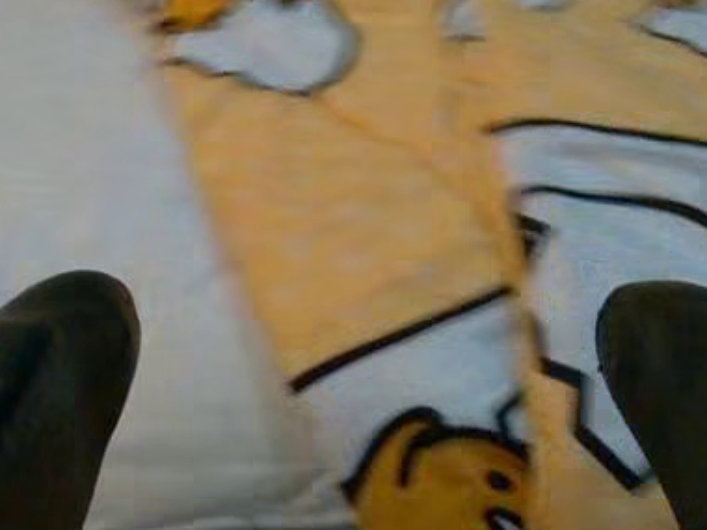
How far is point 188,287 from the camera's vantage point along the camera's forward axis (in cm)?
34.9

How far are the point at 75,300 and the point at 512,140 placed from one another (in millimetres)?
290

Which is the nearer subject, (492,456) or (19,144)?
(492,456)

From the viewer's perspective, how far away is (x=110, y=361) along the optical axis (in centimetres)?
9.2

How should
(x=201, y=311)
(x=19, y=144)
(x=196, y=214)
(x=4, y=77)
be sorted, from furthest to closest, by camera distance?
(x=4, y=77) → (x=19, y=144) → (x=196, y=214) → (x=201, y=311)

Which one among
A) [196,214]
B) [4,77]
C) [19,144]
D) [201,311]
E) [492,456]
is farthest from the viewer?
[4,77]

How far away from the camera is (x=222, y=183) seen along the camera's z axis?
0.38 meters

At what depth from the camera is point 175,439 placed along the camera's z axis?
318 millimetres

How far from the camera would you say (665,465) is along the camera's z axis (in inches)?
3.65

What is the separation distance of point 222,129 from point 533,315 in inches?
7.95

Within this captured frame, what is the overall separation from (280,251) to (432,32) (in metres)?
0.19

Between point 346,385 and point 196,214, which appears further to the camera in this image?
point 196,214

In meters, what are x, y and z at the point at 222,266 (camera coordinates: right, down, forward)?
(-0.061, 0.001, 0.353)

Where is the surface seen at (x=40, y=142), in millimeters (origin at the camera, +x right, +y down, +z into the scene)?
(-190, -74, 451)

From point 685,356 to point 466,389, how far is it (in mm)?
206

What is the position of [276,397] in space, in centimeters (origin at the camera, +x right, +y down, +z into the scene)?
(-3.2, 5.4, 31.6)

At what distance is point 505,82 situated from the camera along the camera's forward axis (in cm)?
38.7

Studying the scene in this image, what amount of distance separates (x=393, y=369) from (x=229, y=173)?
0.15 m

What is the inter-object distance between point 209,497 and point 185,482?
12 millimetres

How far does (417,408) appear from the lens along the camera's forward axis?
29.1 centimetres

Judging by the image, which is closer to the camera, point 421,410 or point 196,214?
point 421,410

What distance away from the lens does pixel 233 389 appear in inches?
12.62

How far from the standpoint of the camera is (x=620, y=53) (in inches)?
17.23
